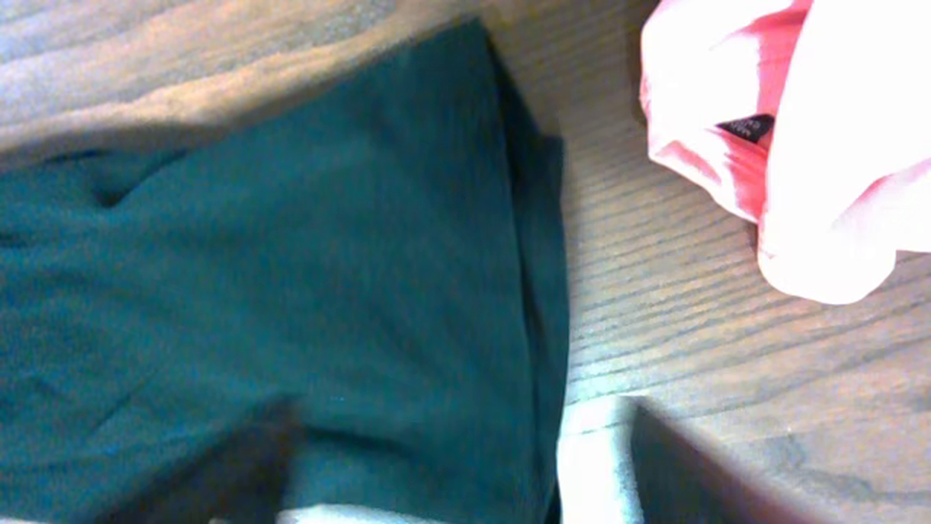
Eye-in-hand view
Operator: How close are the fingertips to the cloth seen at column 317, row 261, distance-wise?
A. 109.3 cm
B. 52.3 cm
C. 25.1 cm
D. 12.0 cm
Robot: D
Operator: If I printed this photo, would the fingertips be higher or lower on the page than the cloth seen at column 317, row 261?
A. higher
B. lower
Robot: B
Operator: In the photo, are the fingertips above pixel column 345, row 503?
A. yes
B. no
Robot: A
